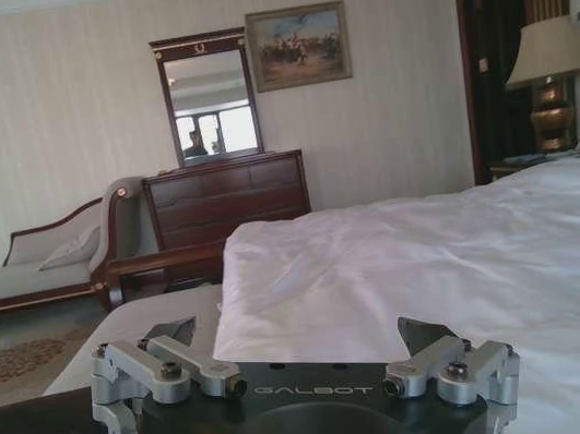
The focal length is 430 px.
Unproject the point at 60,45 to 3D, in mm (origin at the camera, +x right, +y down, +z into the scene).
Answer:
(-1756, -1318, 3240)

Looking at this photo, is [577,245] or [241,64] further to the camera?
[241,64]

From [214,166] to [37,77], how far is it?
62.46 inches

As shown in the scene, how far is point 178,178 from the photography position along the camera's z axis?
9.916 ft

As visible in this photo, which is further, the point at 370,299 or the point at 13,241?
the point at 13,241

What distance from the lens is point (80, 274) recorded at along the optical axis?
276.4cm

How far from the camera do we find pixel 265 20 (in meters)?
3.43

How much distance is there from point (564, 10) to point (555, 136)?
75.2 centimetres

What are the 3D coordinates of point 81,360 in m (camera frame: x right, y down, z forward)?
(-0.552, 0.381, 1.103)

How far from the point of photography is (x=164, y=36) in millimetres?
3343

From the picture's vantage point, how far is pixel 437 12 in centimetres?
361.2

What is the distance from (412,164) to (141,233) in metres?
2.35

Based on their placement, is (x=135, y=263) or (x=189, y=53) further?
(x=189, y=53)

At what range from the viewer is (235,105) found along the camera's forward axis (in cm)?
345.7

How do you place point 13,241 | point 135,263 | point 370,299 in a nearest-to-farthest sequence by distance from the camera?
point 370,299 < point 135,263 < point 13,241

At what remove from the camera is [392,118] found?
3.68m

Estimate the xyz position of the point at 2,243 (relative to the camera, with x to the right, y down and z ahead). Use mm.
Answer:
(-2300, 214, 3336)

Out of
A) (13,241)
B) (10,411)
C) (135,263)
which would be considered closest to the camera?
(10,411)

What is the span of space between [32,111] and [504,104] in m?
3.79

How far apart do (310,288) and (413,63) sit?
3.33 meters

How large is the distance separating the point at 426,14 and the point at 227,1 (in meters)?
1.64

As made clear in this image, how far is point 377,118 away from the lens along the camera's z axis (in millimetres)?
3661

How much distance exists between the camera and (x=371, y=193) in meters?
3.74
